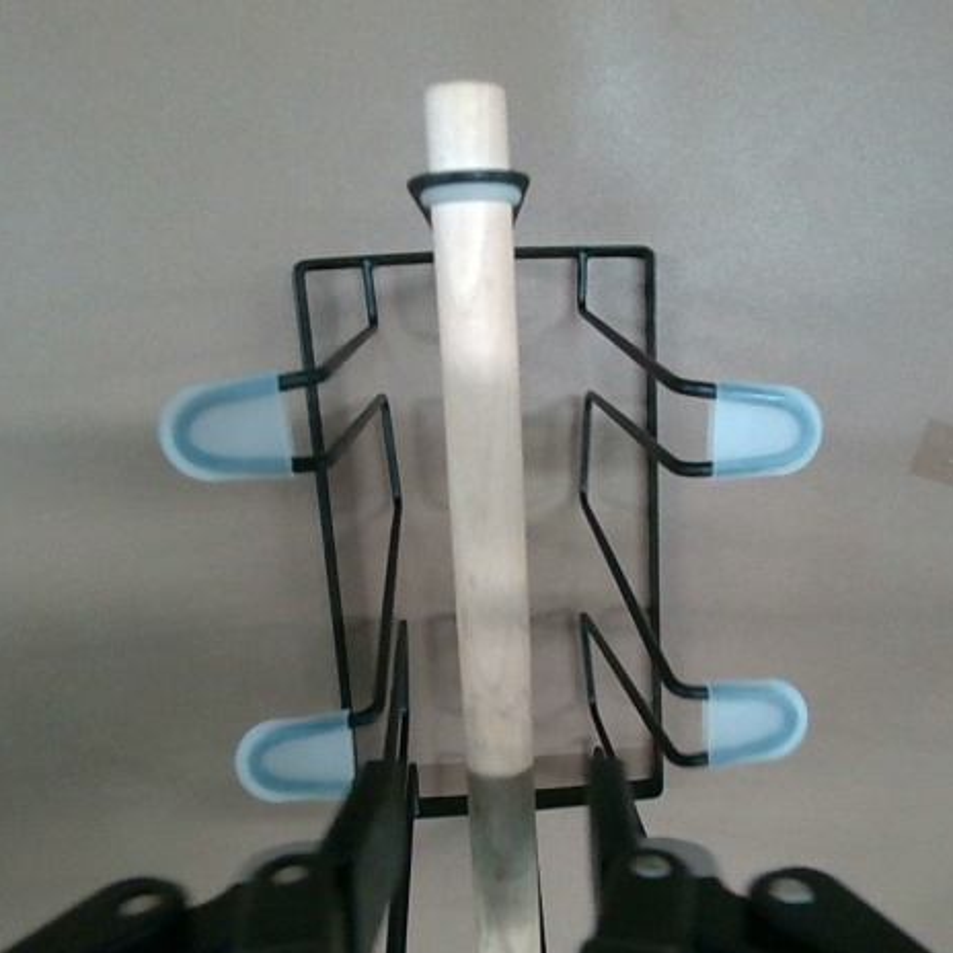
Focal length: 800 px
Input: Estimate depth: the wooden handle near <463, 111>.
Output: 13.9 centimeters.
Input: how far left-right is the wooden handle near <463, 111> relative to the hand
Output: Left by 0.4 centimeters.
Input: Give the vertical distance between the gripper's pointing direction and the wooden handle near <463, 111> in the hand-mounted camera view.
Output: Up by 13.3 centimeters.
